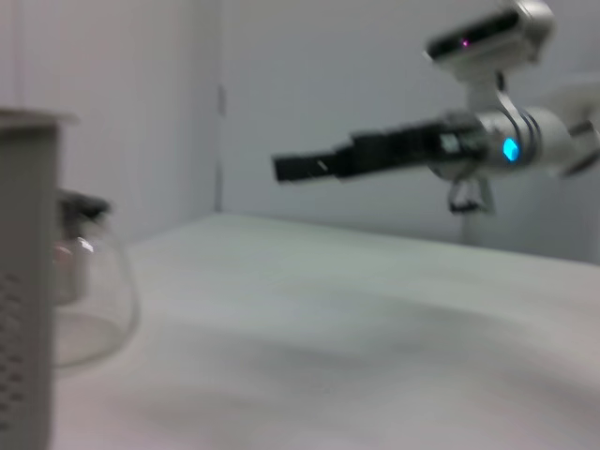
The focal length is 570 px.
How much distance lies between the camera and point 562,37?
81.1 cm

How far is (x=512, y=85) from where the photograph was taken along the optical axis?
844 mm

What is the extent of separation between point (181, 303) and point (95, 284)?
13.6cm

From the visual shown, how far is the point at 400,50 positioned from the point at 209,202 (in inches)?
15.23

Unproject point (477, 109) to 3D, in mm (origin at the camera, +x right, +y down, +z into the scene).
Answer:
(150, -98, 471)

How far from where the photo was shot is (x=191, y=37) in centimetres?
83.9

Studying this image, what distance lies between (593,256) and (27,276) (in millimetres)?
815

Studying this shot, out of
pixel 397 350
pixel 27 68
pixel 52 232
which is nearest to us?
pixel 52 232

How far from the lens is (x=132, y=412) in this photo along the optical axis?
38.0 cm

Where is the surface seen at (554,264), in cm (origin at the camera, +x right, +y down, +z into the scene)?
(34.5, 4.8, 76.3)

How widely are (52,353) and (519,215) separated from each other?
0.73 m

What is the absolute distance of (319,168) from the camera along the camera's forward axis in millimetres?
377

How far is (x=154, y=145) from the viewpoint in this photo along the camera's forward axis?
0.79m

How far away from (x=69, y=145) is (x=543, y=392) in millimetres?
531

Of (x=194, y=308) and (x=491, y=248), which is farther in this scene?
(x=491, y=248)

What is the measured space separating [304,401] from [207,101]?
2.015ft

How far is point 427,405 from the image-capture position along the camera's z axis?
0.41 meters

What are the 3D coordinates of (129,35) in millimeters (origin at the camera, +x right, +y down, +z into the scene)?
(-202, -239, 710)

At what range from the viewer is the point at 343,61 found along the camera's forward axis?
0.87m

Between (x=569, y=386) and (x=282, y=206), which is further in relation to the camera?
(x=282, y=206)

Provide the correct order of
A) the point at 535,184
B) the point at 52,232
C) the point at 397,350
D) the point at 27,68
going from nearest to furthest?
the point at 52,232, the point at 397,350, the point at 27,68, the point at 535,184

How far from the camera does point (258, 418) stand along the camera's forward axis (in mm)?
379

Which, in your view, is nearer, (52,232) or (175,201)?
(52,232)
